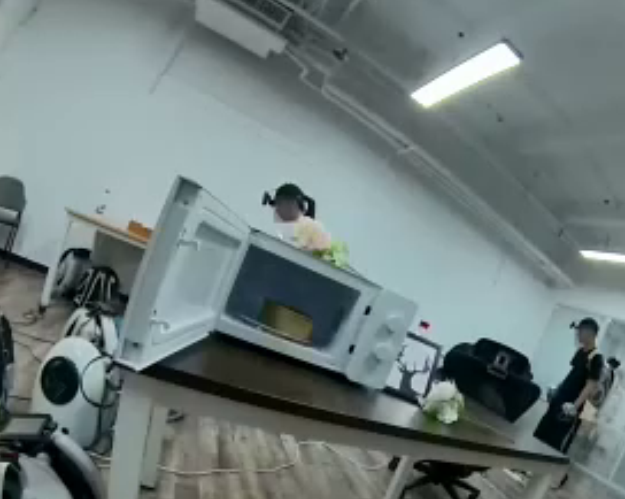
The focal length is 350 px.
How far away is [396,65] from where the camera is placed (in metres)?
3.677

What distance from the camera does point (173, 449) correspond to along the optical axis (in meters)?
1.567

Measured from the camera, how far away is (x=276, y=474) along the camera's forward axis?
1607 mm

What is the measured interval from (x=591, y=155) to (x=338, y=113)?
306.6cm

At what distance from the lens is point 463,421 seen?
82.7 cm

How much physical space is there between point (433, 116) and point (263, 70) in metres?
1.983

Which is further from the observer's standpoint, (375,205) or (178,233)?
(375,205)

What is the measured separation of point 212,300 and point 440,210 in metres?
4.322

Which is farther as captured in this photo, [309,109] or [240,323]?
[309,109]

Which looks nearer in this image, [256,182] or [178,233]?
[178,233]

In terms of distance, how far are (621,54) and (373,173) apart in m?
2.939

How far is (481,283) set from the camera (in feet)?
15.487

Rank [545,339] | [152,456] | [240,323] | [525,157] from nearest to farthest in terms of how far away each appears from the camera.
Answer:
1. [240,323]
2. [152,456]
3. [525,157]
4. [545,339]

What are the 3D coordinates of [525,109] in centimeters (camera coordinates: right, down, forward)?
(225.3, -178.2, 357.8)

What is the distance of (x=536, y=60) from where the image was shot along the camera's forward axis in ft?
9.713

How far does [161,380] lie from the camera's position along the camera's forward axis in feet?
1.812

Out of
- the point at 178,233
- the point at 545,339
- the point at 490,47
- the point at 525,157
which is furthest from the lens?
the point at 545,339

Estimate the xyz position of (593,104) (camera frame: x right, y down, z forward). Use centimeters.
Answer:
(266.4, -174.3, 287.1)

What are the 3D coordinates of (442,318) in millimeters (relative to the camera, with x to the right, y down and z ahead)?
(1791, 932, 4643)

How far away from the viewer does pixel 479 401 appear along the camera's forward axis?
4.783ft

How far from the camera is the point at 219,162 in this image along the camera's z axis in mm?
4057

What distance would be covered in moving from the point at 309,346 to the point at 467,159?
13.480 ft

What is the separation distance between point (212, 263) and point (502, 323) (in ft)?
17.162
